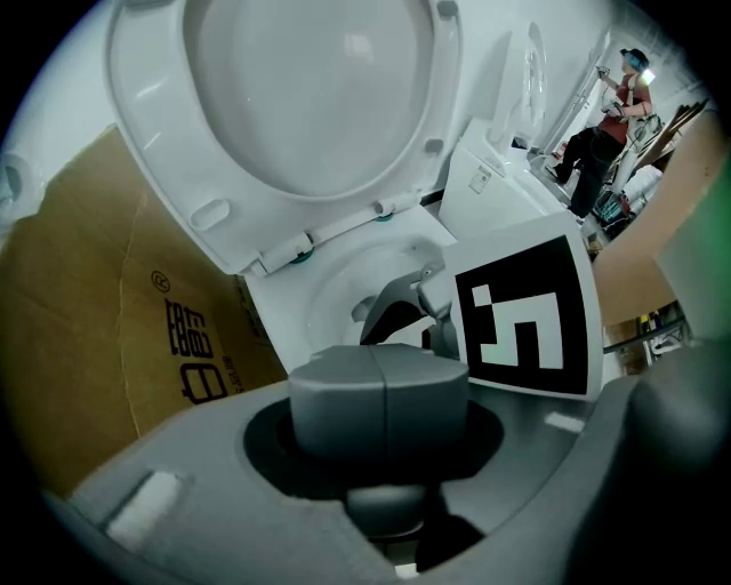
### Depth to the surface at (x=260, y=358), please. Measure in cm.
33.1 cm

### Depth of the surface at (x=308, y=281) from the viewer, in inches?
9.8 in

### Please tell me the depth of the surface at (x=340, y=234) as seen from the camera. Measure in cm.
27.7 cm

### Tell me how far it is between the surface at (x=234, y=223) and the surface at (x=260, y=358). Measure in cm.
30.6 cm

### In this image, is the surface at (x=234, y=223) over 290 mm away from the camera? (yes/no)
no

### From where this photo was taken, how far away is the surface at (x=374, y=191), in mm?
232 mm

